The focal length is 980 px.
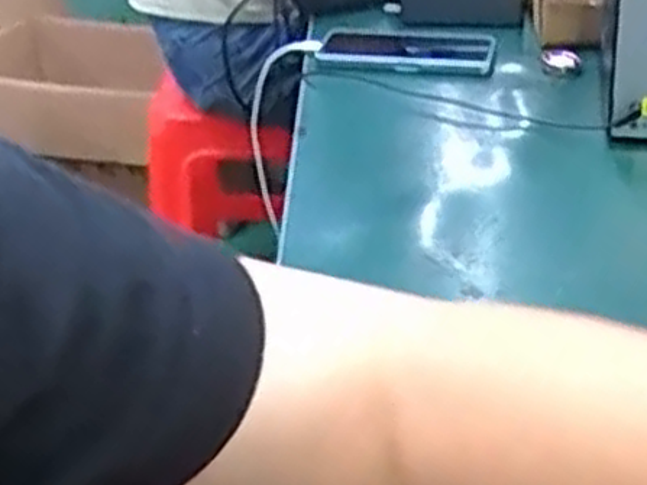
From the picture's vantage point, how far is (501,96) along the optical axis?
2.950 feet

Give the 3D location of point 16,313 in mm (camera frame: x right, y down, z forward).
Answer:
(-74, 19, 275)

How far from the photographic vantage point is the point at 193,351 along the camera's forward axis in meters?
0.301

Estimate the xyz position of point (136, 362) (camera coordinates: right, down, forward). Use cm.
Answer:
(-4.9, 3.4, 29.2)

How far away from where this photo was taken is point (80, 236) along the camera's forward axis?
297 mm

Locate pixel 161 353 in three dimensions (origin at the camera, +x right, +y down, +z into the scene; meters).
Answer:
(-0.043, 0.032, 0.296)

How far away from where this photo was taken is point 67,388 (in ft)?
0.927

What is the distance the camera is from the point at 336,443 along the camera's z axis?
13.61 inches

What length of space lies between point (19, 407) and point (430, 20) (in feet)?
2.838

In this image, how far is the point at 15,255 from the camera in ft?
0.915

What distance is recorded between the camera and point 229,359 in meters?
0.308

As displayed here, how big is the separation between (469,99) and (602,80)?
0.126 m

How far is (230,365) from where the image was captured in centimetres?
30.9

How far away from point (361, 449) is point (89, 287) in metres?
0.108

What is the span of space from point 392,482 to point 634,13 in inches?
20.91

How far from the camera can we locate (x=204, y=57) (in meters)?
1.479
